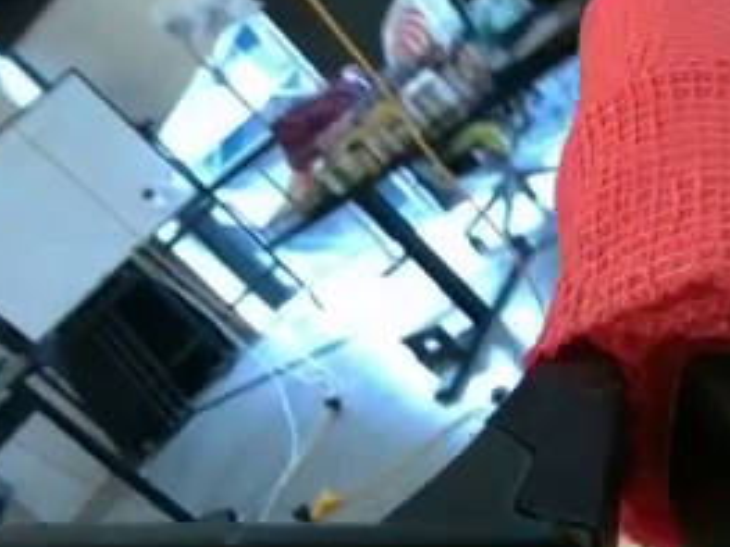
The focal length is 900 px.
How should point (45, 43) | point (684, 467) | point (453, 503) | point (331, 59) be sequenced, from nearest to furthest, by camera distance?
point (453, 503)
point (684, 467)
point (331, 59)
point (45, 43)

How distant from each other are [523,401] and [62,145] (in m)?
4.757

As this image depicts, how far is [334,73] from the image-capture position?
388.2 centimetres

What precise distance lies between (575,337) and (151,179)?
15.668 feet

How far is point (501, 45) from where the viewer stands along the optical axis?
2468mm

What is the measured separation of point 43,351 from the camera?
11.337ft

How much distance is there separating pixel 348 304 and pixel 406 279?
24.24 inches

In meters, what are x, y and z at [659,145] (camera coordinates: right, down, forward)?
(0.035, -0.015, 0.103)

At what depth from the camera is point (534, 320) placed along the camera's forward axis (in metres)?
3.069

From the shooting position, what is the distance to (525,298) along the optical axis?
3264 millimetres

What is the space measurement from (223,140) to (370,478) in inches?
76.91

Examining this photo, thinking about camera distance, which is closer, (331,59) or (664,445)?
(664,445)

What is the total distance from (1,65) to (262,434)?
2237 millimetres

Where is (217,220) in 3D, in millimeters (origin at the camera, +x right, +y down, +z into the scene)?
(-726, -279, 4851)

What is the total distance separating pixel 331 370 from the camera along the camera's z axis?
432.6cm

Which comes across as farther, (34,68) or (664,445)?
(34,68)

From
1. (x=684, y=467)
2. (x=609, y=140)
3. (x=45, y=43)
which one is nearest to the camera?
(x=684, y=467)

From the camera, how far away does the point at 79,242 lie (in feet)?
14.871

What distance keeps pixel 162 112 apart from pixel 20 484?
1937 millimetres

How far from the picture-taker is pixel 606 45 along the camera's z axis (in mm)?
127

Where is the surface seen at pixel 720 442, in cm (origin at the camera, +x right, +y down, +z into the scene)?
(3.0, 1.4, 7.2)

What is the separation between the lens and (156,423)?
509.1cm
